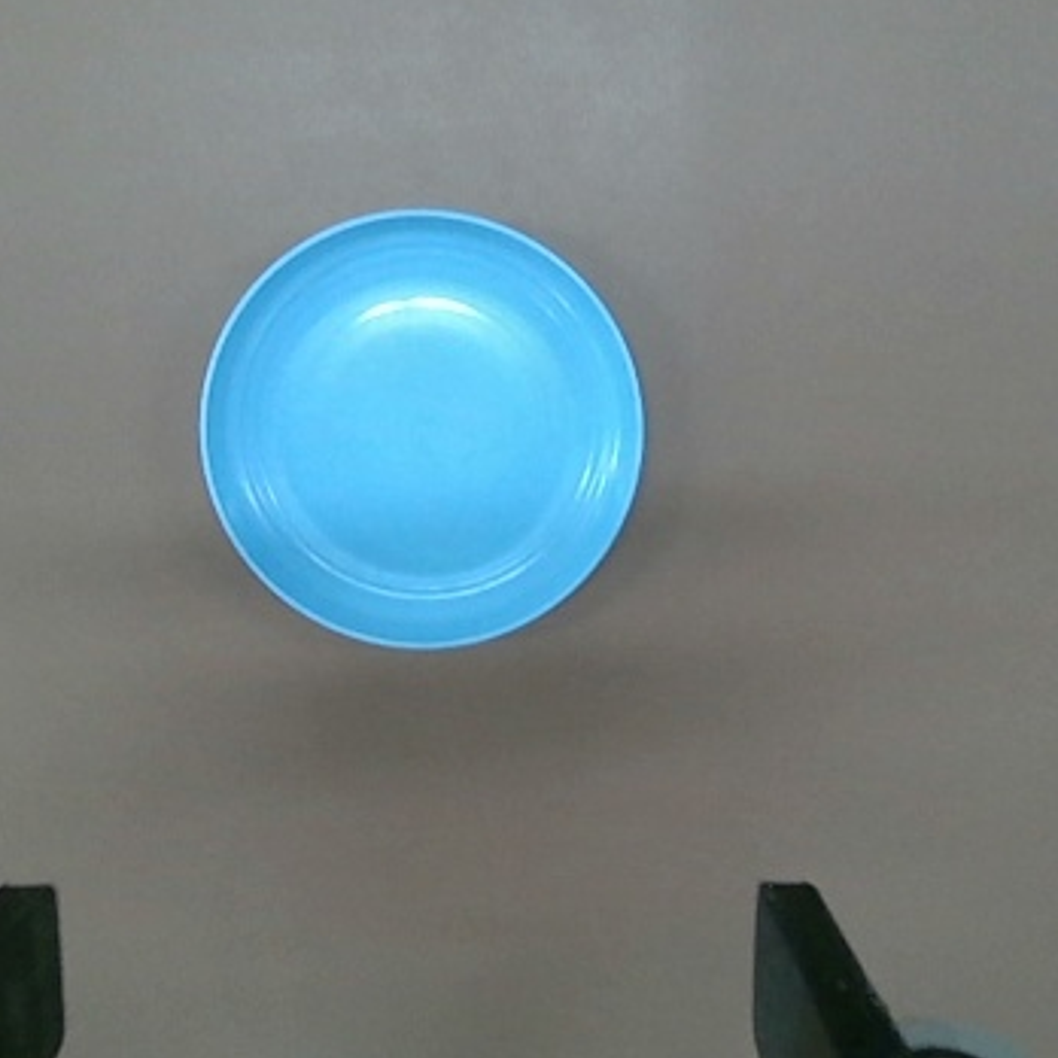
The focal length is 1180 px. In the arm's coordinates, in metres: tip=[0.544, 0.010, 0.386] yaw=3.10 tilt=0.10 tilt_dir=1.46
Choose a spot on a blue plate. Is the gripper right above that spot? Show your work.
Blue plate: pixel (424, 430)
Where the gripper would land: (470, 444)
Gap right in the image: about -0.021 m
Gap up in the image: about 0.007 m
Image right, in the arm's axes = (cos(yaw), sin(yaw)) = (cos(3.10), sin(3.10)) = (-0.999, 0.042)
Image up, in the arm's axes = (-sin(yaw), cos(yaw)) = (-0.042, -0.999)
Move = gap right * image right + gap up * image up = -0.021 * (-0.999, 0.042) + 0.007 * (-0.042, -0.999) = (0.021, -0.008) m
Goal = tip + move = (0.544, 0.010) + (0.021, -0.008) = (0.565, 0.002) m
Distance to move = sqrt(0.021^2 + (-0.008)^2) = 0.022 m
Lined up (within 0.02 m)? 0.022 >= 0.02, so no
